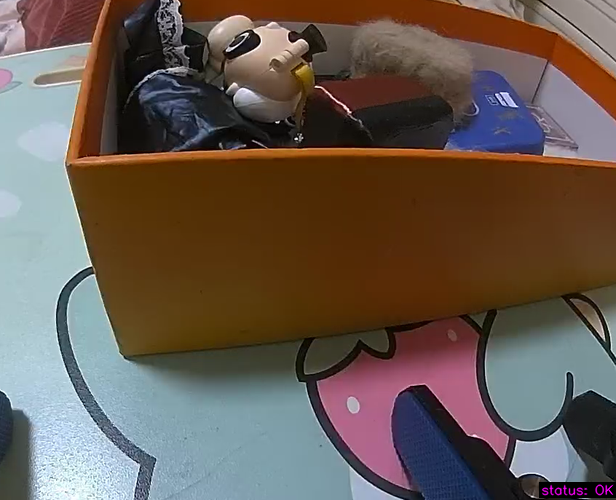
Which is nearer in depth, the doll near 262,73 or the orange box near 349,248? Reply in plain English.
Pretty sure it's the orange box.

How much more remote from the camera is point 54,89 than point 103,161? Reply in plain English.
I'd say 13.3 cm.

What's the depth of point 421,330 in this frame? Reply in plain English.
About 13.9 cm.

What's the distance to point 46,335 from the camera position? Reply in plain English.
About 11.3 cm from the camera.

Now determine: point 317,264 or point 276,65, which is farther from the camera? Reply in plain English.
Farther: point 276,65

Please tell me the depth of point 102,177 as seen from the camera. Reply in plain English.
Somewhere near 7.1 cm.

